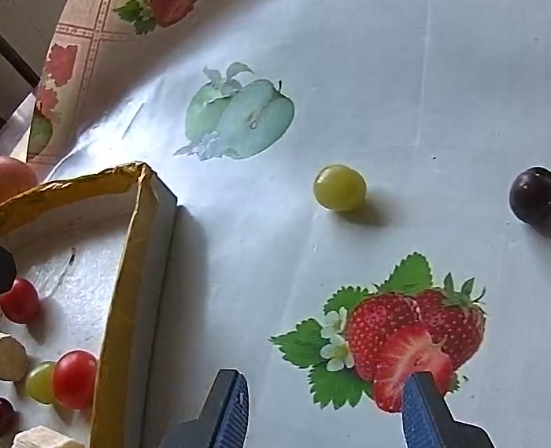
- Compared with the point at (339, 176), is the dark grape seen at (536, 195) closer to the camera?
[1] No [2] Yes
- 2
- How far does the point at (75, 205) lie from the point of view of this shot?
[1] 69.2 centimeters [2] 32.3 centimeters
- 2
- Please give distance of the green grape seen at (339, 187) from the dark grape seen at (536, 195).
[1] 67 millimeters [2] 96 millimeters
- 2
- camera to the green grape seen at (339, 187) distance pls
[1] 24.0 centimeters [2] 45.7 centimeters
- 1
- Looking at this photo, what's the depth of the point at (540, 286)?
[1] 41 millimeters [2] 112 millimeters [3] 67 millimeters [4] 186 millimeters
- 4
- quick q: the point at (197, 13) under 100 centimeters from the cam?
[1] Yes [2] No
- 1
